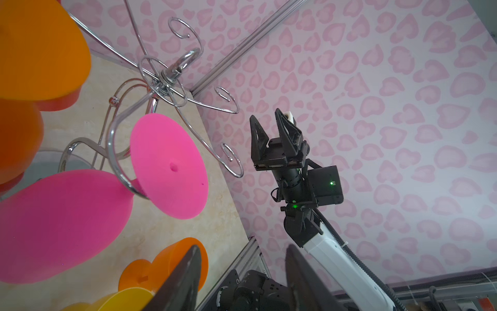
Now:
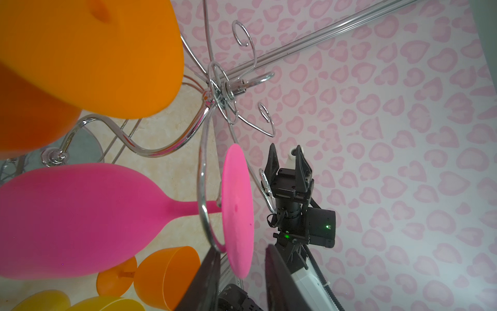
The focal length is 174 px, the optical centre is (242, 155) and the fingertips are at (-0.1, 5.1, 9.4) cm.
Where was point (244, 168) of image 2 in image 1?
[177, 129]
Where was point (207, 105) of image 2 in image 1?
[154, 97]
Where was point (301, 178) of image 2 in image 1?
[287, 141]
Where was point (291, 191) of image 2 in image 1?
[282, 159]
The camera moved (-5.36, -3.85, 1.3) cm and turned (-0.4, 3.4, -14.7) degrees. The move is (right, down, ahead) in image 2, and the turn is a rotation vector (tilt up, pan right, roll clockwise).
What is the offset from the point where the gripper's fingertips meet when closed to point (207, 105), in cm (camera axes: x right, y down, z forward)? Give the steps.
Match in image 1: (154, 97)
Lens distortion: small
Without the rotation = (154, 97) rotated by (0.4, -3.4, 14.7) degrees = (159, 71)
Disparity in x = 159 - 207 = -48 px
Pixels from centre = 159 - 242 = -83 px
Depth = (focal length · move right - pixels from centre · move ahead) / disparity = (174 · (-5.36) - (-83) · 1.3) / (-48) = (-932.64 - (-107.9)) / (-48) = -824.74 / (-48) = 17.2 cm
Right of the camera ≈ -3.4 cm
Down from the camera ≈ -4.6 cm
Offset = (right, down, depth) - fingertips = (-3.4, -4.6, 17.2) - (-0.1, 5.1, 9.4) = (-3.3, -9.7, 7.8) cm
Between the fingers? no
